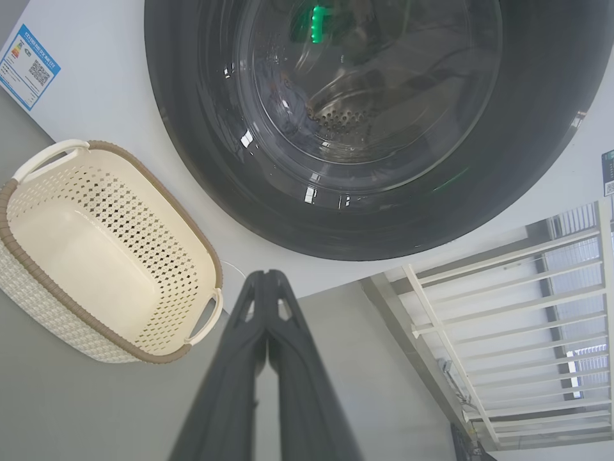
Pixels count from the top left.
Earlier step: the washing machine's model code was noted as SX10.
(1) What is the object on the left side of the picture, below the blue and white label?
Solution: It is a cream-colored basket with a brown rim.
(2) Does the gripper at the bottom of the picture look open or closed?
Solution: The gripper looks closed, with its fingertips close together.
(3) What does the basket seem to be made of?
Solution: The basket seems to be made of plastic.
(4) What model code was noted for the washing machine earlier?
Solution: The model code noted earlier was SX10.
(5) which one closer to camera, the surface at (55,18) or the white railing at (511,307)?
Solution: surface at (55,18)
